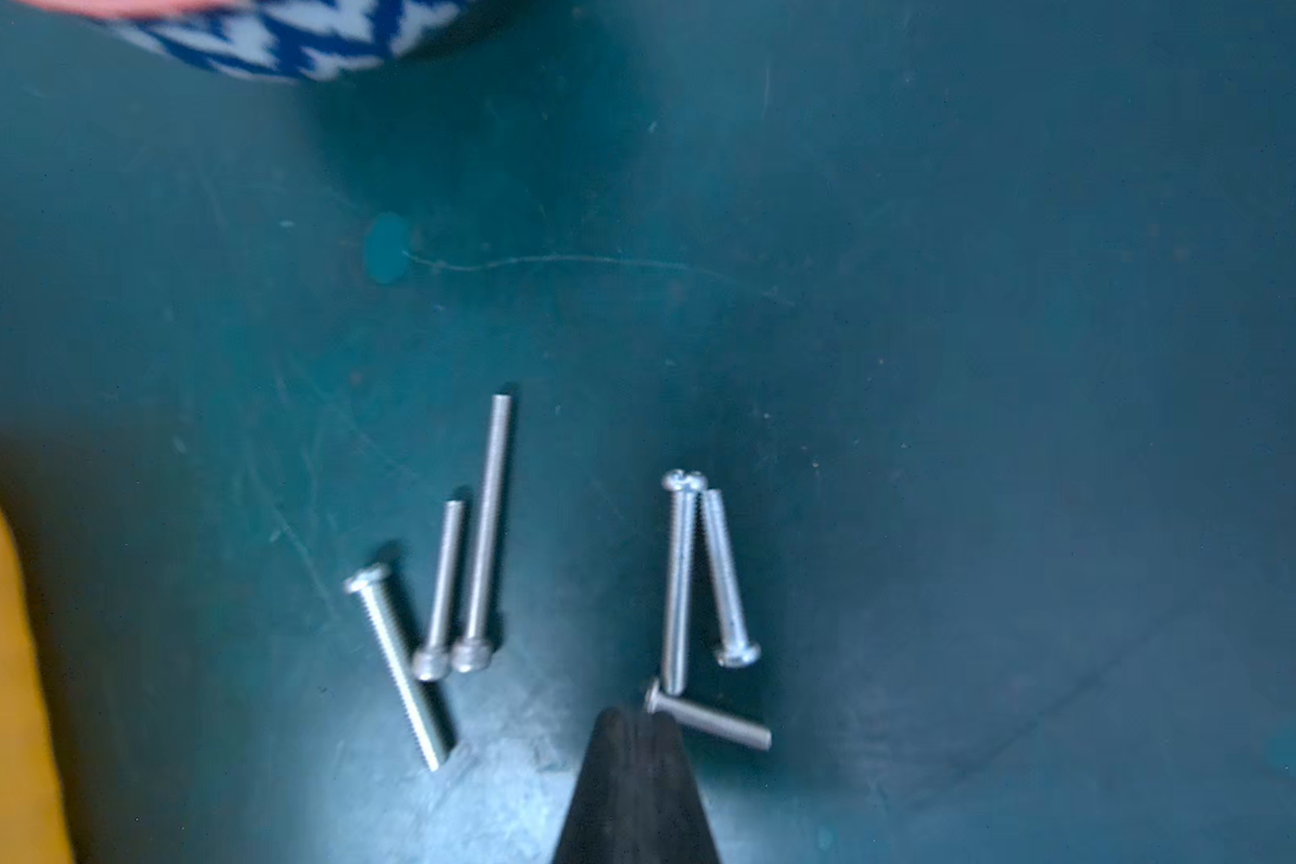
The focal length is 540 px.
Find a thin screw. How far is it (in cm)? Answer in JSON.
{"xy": [368, 583], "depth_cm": 12.0}
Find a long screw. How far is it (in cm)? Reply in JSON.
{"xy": [432, 657], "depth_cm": 11.9}
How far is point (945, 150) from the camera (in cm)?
11.6
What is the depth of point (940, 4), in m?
0.118
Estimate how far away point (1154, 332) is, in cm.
11.2
